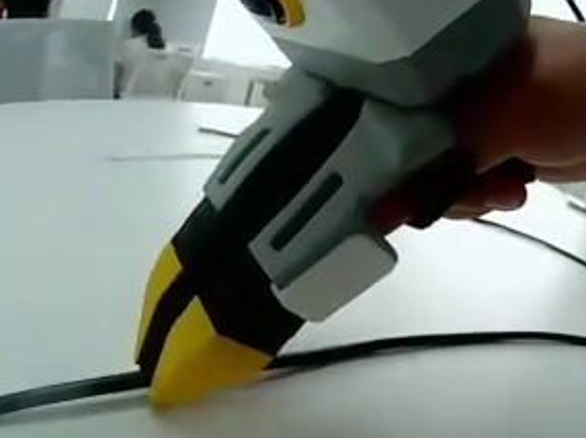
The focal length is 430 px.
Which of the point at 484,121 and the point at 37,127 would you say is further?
the point at 37,127

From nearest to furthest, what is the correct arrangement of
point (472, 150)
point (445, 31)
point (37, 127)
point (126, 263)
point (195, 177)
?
point (445, 31) < point (472, 150) < point (126, 263) < point (195, 177) < point (37, 127)

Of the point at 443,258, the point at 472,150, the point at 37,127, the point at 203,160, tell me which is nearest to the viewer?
the point at 472,150

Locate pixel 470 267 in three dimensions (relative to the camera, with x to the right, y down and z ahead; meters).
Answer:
(0.160, 0.040, 0.370)

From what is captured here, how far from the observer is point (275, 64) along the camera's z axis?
4.01 meters

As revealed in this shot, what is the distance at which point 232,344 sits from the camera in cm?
13.1

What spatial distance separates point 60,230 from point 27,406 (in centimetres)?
16.8

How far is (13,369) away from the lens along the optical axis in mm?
145

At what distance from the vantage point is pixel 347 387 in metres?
0.18

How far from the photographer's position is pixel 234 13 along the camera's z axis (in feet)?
14.57

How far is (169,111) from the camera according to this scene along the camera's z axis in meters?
0.93

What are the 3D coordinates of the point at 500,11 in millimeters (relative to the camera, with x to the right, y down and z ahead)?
(49, -58, 96)

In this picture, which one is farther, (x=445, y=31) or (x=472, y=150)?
(x=472, y=150)

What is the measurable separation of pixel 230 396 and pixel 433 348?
0.12 m

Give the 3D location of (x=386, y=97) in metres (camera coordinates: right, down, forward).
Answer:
(0.023, -0.034, 0.113)

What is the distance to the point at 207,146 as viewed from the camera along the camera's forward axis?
61.9 centimetres

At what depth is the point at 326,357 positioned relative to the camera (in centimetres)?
19.4

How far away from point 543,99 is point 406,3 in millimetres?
48

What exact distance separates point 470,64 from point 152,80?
298.8 cm

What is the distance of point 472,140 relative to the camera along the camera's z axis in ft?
0.36

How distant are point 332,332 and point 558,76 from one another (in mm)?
165

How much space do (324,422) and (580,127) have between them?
0.456ft

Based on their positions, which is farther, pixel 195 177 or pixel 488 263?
pixel 195 177
